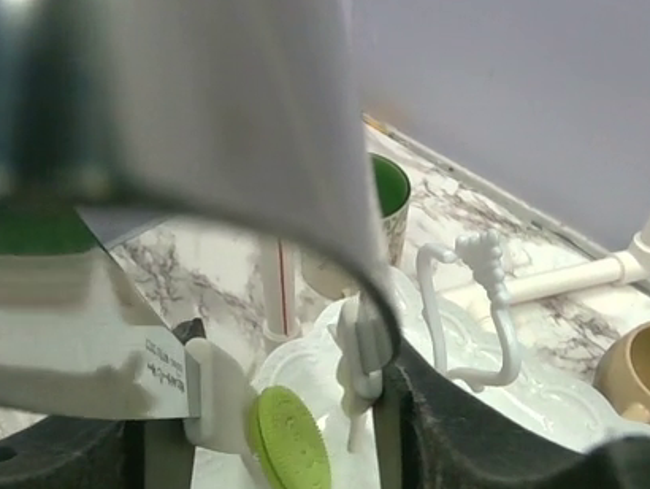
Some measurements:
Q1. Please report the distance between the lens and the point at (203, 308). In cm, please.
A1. 61.1 cm

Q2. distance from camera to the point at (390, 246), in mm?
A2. 581 mm

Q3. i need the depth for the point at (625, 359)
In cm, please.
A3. 47.2 cm

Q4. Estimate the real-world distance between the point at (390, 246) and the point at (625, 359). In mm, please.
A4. 218 mm

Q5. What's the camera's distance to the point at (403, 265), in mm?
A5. 655 mm

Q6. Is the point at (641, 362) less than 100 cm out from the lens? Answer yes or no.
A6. yes

